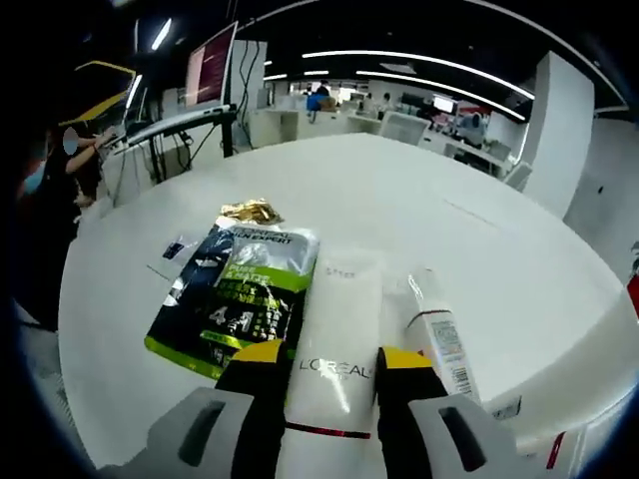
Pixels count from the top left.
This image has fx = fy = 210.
the smaller tube at x=435, y=334–the white table at x=429, y=239 distance: 0.15 m
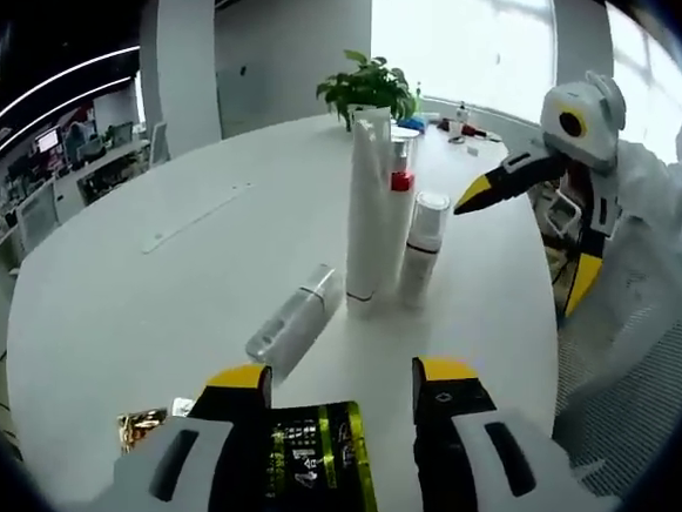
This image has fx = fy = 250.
the silver bottle at x=291, y=323–the black-and-green sachet at x=311, y=459 distance: 0.12 m
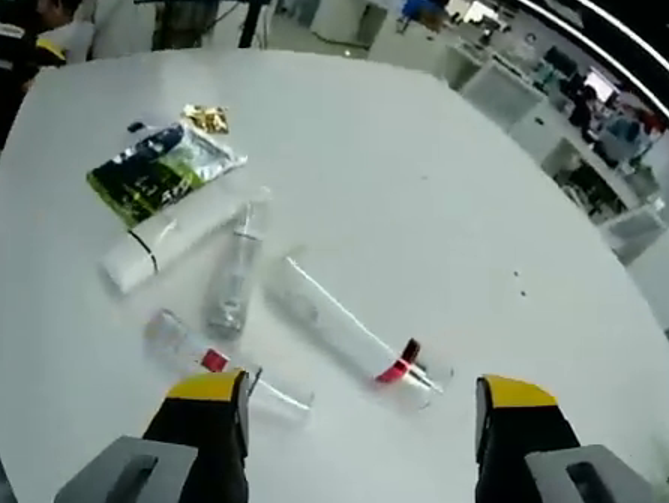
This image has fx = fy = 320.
the spot at x=89, y=243–the white tube at x=170, y=243 distance: 0.09 m
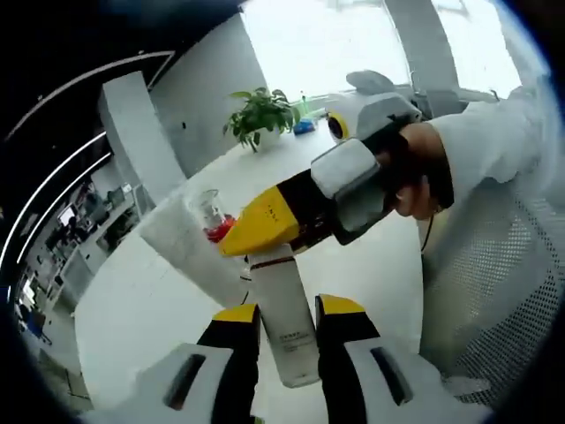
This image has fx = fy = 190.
the small white bottle at x=286, y=331–the potted plant at x=261, y=109 distance: 0.90 m
